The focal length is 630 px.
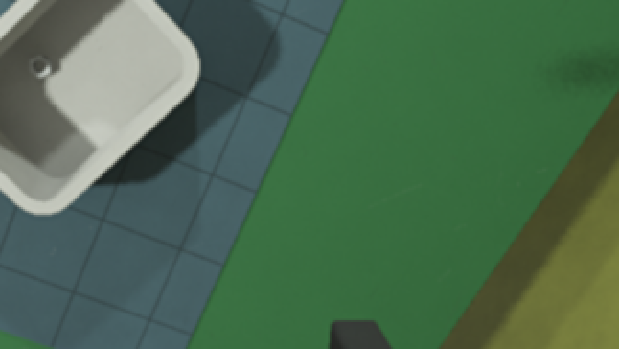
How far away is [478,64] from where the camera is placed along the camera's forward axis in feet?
1.522

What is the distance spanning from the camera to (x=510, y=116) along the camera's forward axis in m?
0.479

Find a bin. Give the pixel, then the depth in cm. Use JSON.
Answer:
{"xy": [79, 89], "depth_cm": 40.2}

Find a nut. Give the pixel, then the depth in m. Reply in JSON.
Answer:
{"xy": [45, 60], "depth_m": 0.386}

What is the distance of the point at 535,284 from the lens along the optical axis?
734 mm

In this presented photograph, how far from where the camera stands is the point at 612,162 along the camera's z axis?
0.731 meters

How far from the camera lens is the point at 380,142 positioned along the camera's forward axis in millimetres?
463

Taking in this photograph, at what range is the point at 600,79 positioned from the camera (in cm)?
48.6

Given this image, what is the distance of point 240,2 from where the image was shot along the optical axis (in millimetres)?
415
